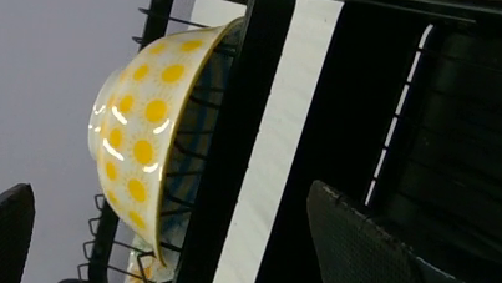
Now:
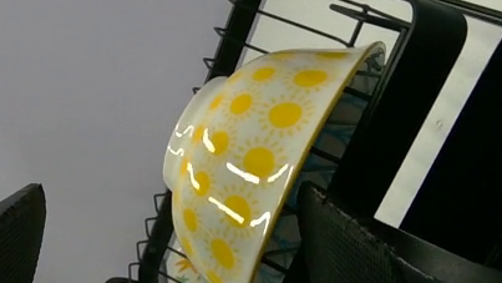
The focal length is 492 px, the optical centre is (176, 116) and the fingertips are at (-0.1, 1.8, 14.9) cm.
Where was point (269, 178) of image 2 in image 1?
[164, 121]
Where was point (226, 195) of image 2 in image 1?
[134, 141]
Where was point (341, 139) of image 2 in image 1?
[219, 88]
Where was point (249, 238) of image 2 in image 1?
[154, 171]
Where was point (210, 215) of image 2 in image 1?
[124, 161]
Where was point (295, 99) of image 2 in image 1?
[180, 60]
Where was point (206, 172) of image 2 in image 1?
[118, 128]
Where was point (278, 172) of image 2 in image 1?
[169, 115]
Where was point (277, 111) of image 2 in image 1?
[167, 71]
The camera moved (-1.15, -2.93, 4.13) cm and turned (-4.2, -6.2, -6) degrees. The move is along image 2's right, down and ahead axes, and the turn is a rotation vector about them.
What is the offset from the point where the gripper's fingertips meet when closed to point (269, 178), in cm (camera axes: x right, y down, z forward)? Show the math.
Match in image 1: (164, 121)
Lens distortion: small
With the camera's turn undone = (164, 121) rotated by (4.2, 6.2, 6) degrees = (219, 86)
Disparity in y = 86 - 178 = -92 px
Pixels from centre = 86 - 116 = -30 px
Depth = (focal length · move down - pixels from centre · move ahead) / disparity = (492 · (-2.93) - (-30) · 4.13) / (-92) = (-1441.56 - (-123.9)) / (-92) = -1317.66 / (-92) = 14.3 cm
Right of the camera = (x - centre x) · depth / focal length = (269 - 176) · 14.3 / 492 = 2.7 cm
Down from the camera = (y - centre y) · depth / focal length = (178 - 116) · 14.3 / 492 = 1.8 cm
From the fingertips = (right, down, depth) - fingertips = (2.7, 1.8, 14.3) - (-0.1, 1.8, 14.9) = (2.8, 0.0, -0.6) cm
Between the fingers? maybe
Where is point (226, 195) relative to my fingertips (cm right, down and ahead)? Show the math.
Match in image 1: (134, 141)
Lens distortion: small
With the camera's turn undone = (134, 141) rotated by (4.2, 6.2, 6) degrees = (187, 103)
Disparity in y = 103 - 195 = -92 px
Pixels from centre = 103 - 116 = -13 px
Depth = (focal length · move down - pixels from centre · move ahead) / disparity = (492 · (-2.93) - (-13) · 4.13) / (-92) = (-1441.56 - (-53.69)) / (-92) = -1387.87 / (-92) = 15.1 cm
Right of the camera = (x - centre x) · depth / focal length = (226 - 176) · 15.1 / 492 = 1.5 cm
Down from the camera = (y - centre y) · depth / focal length = (195 - 116) · 15.1 / 492 = 2.4 cm
From the fingertips = (right, down, depth) - fingertips = (1.5, 2.4, 15.1) - (-0.1, 1.8, 14.9) = (1.6, 0.6, 0.2) cm
Between the fingers? yes
